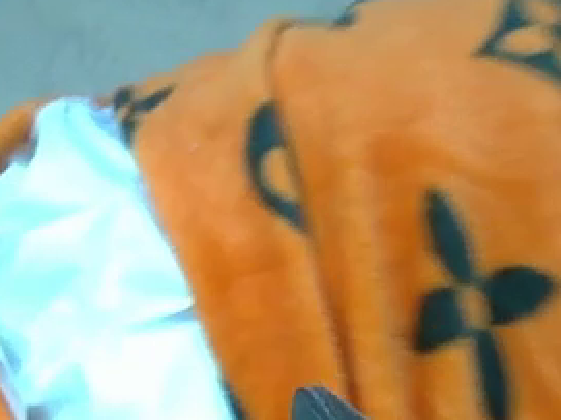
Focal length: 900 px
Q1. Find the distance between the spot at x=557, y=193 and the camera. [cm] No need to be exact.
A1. 26

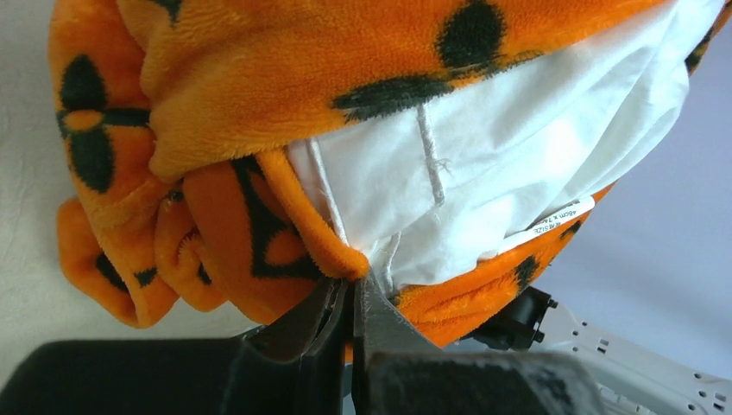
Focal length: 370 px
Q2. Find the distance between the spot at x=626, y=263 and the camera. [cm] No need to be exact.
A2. 65

